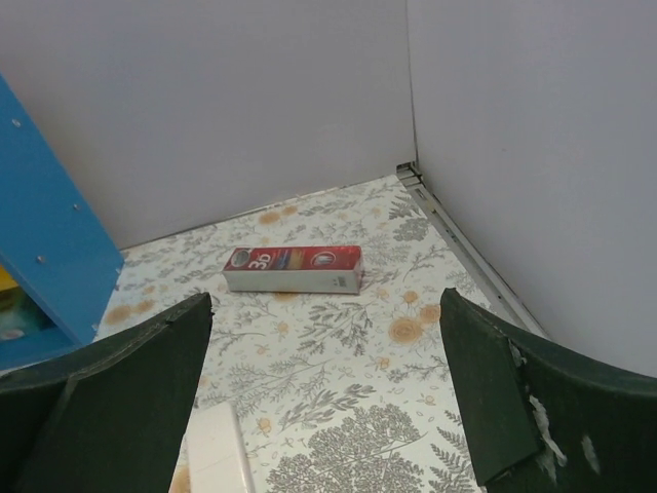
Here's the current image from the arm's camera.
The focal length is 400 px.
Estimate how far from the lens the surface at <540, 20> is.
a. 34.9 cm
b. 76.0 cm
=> a.
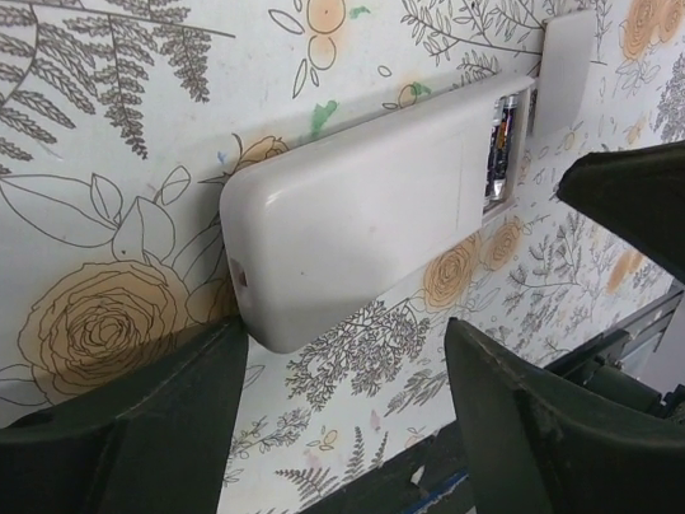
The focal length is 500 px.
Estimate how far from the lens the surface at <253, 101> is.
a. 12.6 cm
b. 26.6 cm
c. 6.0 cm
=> a.
